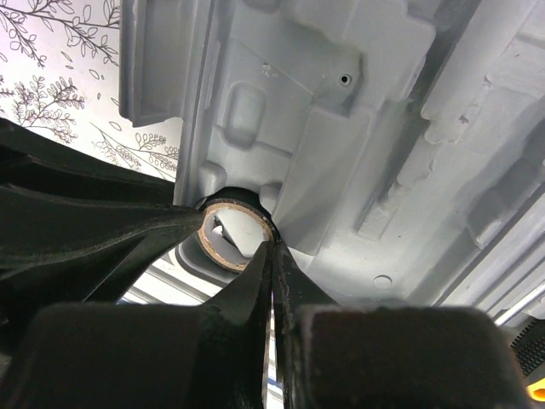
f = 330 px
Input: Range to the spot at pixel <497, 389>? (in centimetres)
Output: Roughly 2.9 cm.
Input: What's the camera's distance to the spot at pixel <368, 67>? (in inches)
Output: Roughly 3.9 in.
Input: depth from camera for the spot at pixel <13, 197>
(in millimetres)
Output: Roughly 68 mm.
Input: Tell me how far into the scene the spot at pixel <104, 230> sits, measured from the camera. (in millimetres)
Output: Roughly 88 mm.
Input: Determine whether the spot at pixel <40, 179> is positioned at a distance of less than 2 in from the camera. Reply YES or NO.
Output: NO.
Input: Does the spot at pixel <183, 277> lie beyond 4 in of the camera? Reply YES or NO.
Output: YES.
